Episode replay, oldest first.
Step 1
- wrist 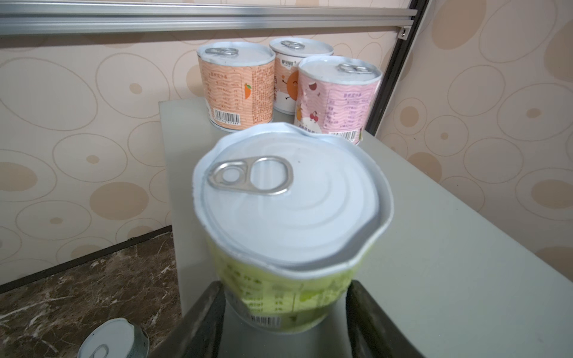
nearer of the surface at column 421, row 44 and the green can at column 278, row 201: The green can at column 278, row 201
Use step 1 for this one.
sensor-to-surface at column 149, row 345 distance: 35.7 cm
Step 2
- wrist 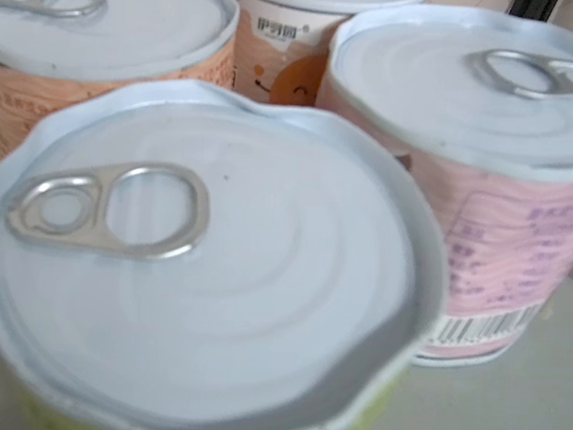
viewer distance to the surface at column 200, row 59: 11.5 cm
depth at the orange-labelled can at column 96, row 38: 11.4 cm
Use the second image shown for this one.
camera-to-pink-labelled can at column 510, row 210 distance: 10.7 cm
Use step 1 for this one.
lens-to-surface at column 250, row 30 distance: 37.9 cm
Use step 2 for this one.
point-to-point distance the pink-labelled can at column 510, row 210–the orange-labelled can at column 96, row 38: 9.9 cm
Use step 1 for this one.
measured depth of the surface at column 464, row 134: 50.2 cm
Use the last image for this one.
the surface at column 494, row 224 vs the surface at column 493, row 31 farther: The surface at column 493, row 31
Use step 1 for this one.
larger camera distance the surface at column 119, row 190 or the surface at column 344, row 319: The surface at column 119, row 190
